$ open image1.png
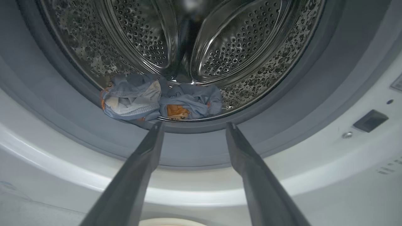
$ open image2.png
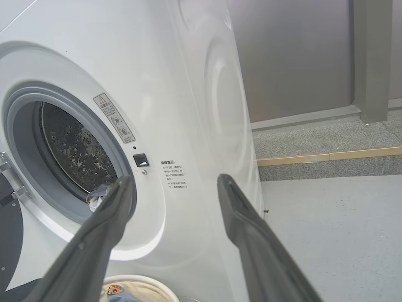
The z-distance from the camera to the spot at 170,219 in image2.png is 351 mm.
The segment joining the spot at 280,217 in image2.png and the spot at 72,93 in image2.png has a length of 755 mm.
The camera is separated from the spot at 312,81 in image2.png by 1042 mm.
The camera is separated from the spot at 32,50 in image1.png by 166 mm.
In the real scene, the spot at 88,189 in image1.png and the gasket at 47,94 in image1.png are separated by 159 mm, point to point.
